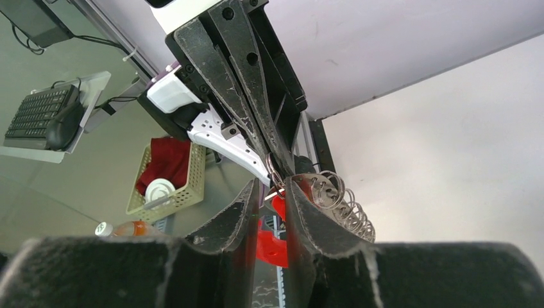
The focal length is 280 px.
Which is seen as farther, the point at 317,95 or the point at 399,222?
the point at 317,95

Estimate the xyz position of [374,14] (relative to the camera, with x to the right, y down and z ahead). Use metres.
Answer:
(0.232, -0.322, 0.634)

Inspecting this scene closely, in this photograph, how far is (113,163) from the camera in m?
1.16

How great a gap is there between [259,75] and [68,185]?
4.889ft

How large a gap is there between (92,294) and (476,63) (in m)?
0.84

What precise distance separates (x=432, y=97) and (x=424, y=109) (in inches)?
1.58

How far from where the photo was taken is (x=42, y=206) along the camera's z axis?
1418mm

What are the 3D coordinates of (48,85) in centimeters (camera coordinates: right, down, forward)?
(-61.6, -18.7, 74.6)

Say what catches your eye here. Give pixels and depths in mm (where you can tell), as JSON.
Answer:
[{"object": "ring", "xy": [273, 175]}, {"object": "yellow basket", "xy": [168, 176], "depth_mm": 830}, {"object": "silvery coiled chain", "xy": [341, 201]}]

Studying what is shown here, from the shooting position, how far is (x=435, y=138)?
585 mm

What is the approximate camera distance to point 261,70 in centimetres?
18.0

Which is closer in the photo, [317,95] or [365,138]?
[365,138]

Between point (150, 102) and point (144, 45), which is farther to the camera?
point (144, 45)

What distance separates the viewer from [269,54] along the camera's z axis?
0.21 metres

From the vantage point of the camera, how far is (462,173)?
1.698ft

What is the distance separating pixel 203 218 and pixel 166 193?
145 mm

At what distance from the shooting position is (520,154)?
1.613 ft

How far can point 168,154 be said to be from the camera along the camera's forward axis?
88.2 centimetres
